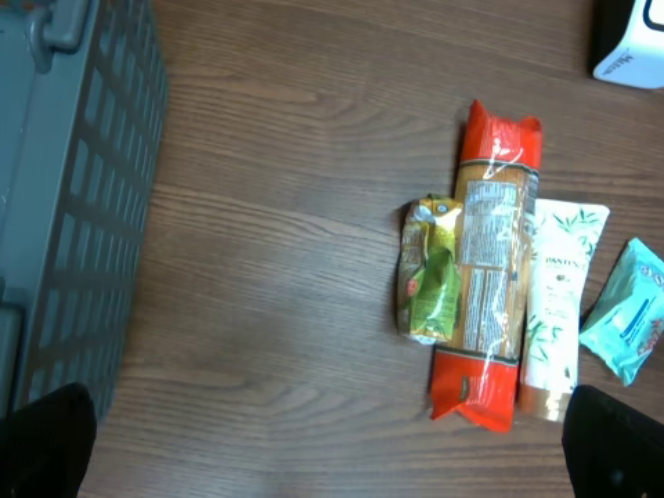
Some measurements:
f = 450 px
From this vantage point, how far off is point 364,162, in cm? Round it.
45
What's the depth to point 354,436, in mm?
426
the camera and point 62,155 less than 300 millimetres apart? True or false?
True.
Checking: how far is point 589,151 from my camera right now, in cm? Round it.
48
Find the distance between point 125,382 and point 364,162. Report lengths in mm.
308
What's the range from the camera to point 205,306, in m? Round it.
0.42
